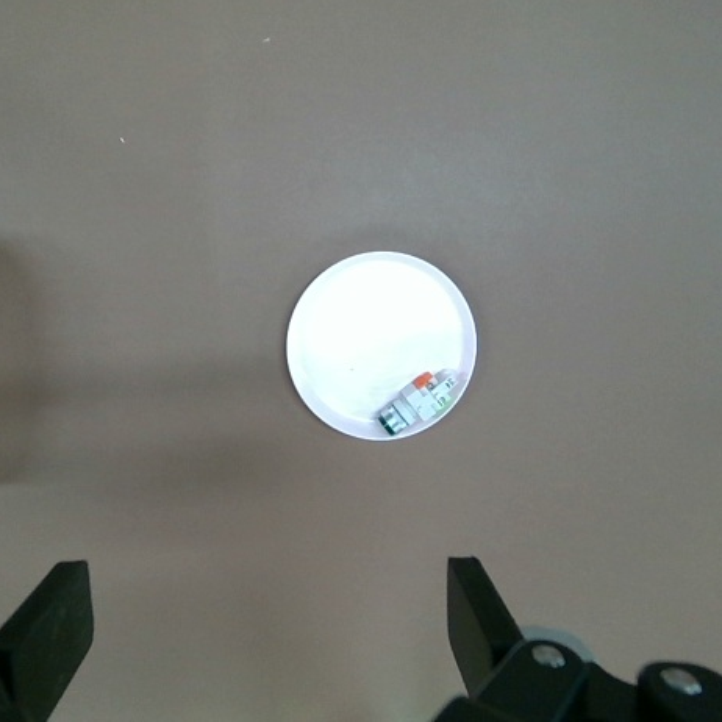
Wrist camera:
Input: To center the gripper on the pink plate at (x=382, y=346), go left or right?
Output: right
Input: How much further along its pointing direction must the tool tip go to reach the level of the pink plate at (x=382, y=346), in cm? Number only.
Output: 44.0
